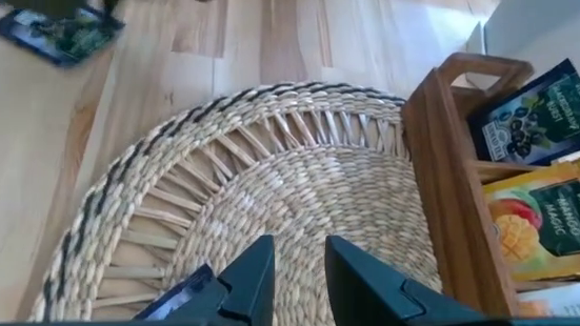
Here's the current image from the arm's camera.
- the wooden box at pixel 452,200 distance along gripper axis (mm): 115
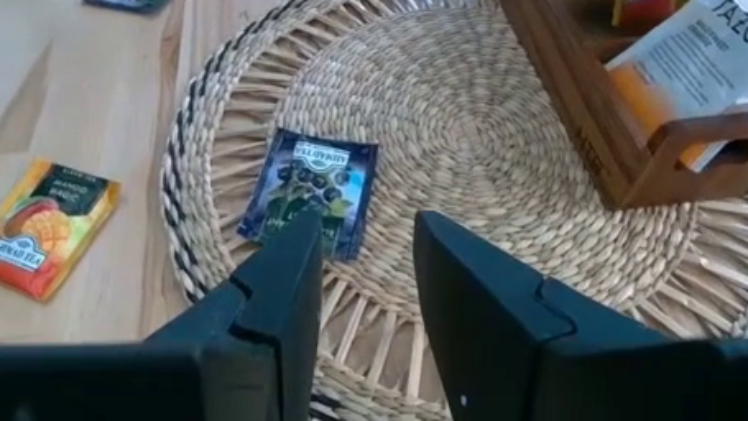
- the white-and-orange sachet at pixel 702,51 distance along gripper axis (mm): 170
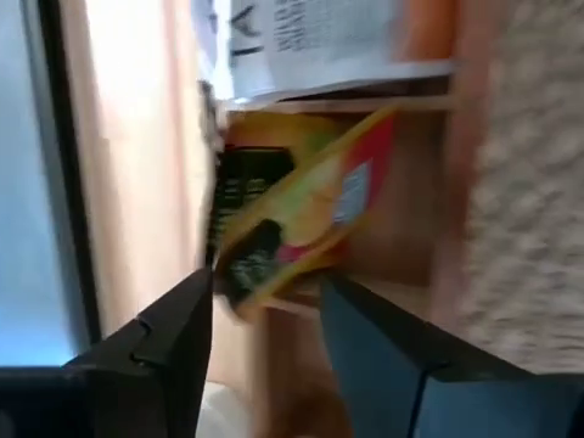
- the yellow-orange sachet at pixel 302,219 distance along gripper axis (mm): 20
